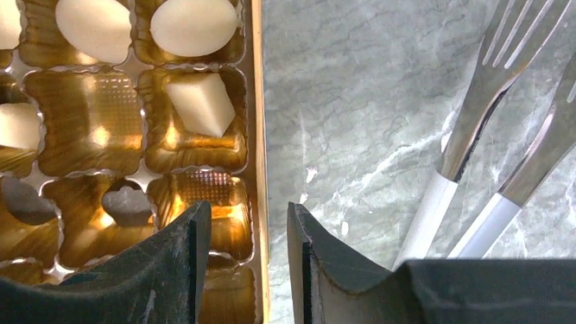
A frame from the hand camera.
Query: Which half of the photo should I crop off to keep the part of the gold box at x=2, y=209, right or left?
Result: right
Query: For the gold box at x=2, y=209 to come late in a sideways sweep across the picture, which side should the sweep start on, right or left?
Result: right
